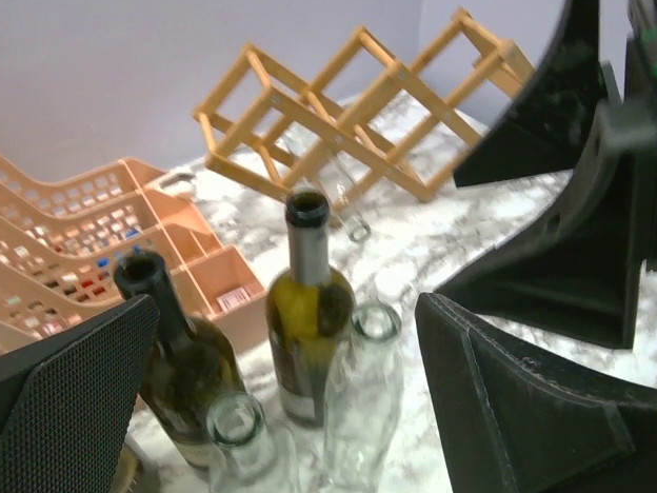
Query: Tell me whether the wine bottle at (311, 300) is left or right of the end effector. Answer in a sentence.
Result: Measured against the claw, the wine bottle at (311, 300) lies right.
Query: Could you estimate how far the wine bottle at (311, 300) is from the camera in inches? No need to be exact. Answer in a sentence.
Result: Seen from the camera, the wine bottle at (311, 300) lies at a depth of 13 inches.
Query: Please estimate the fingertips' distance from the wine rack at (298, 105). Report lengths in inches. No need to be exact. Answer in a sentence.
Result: Measured from the fingertips, the wine rack at (298, 105) is 16 inches away.
